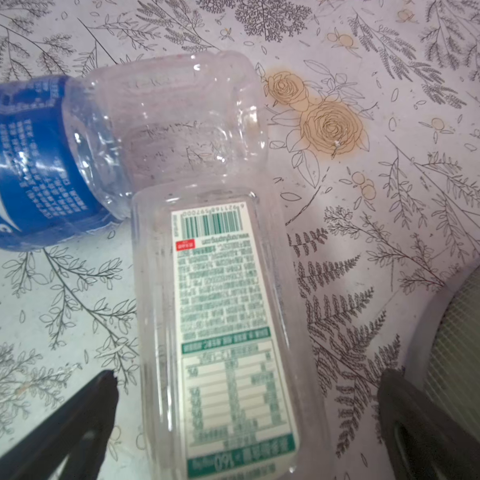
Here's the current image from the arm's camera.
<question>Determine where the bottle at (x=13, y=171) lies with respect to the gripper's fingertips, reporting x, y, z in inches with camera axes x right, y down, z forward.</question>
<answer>(-3.1, -2.8, -0.1)</answer>
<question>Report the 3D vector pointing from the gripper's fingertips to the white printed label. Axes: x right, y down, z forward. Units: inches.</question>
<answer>(0.0, 0.0, -0.9)</answer>
